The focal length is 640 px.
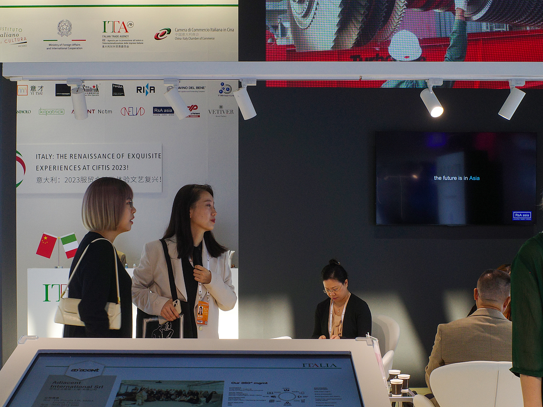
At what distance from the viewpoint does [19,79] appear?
2.95 metres

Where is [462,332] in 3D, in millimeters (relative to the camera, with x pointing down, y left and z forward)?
(626, -924, 3127)

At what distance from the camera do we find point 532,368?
1.95 m

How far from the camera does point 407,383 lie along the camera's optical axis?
167 inches

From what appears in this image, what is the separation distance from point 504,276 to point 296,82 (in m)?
2.55

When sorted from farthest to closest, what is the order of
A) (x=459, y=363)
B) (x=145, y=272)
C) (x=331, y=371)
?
1. (x=145, y=272)
2. (x=459, y=363)
3. (x=331, y=371)

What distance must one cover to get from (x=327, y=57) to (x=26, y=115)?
257 cm

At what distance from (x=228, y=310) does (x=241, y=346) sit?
10.4ft

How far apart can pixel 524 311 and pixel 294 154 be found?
3.28 meters

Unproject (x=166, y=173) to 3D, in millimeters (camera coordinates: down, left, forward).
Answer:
(-253, 885, 5331)

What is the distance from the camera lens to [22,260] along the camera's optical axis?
5.30 meters

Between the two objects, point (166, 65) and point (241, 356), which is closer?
point (241, 356)

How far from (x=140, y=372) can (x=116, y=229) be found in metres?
1.82

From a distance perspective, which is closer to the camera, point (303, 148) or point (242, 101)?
point (242, 101)

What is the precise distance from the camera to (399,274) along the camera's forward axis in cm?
515

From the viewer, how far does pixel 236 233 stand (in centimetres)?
531

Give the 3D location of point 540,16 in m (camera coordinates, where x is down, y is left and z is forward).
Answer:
(-1.45, -2.08, 5.03)

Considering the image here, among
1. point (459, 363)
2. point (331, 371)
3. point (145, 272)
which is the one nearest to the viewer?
point (331, 371)

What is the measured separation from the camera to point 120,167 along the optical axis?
5.33 meters

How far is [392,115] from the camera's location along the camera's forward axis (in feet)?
16.9

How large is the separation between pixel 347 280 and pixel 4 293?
2518 mm

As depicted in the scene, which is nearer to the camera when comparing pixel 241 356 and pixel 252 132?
pixel 241 356

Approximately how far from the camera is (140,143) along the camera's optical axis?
535cm
